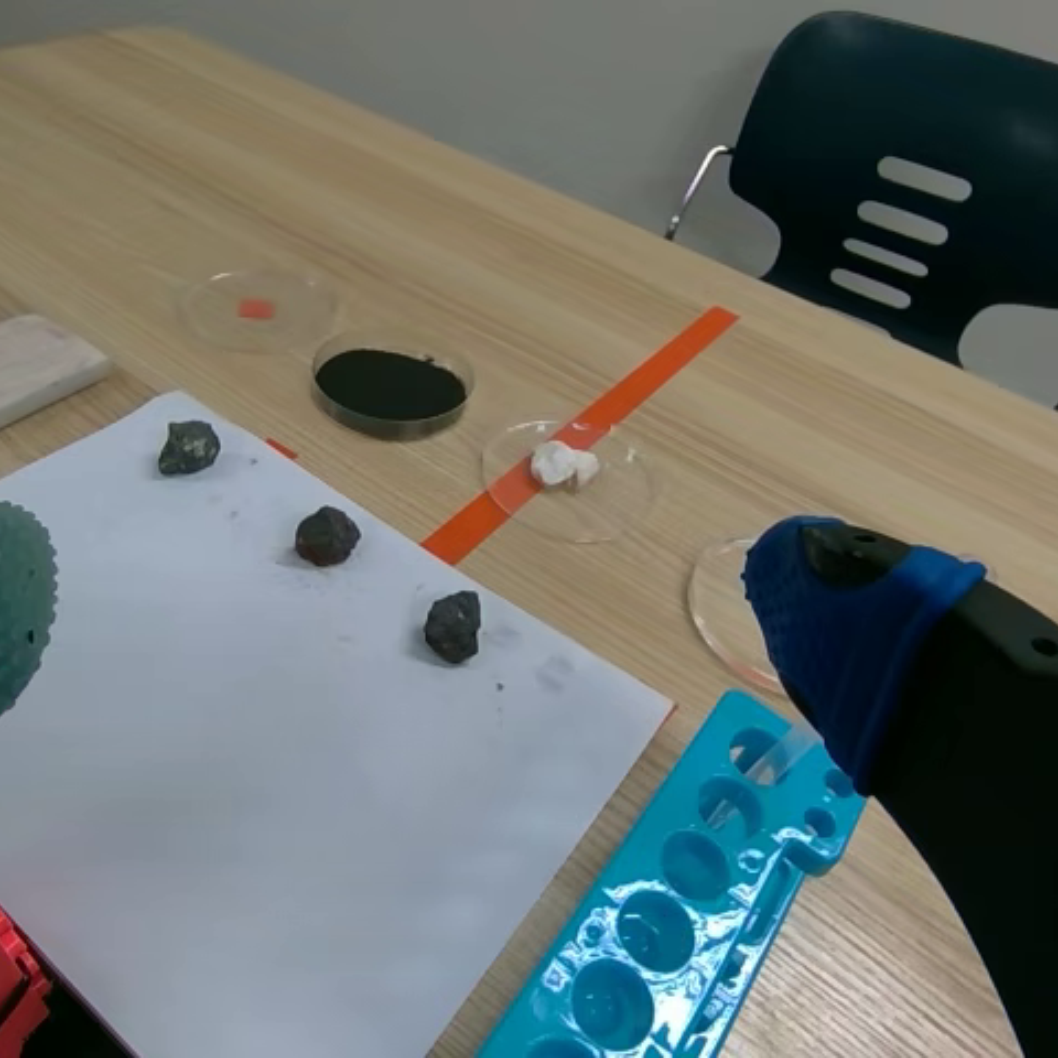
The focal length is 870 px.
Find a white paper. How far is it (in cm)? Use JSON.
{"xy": [272, 827], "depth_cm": 29.7}
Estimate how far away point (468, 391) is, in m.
0.488
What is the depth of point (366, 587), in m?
0.378
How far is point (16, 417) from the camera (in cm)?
41.7
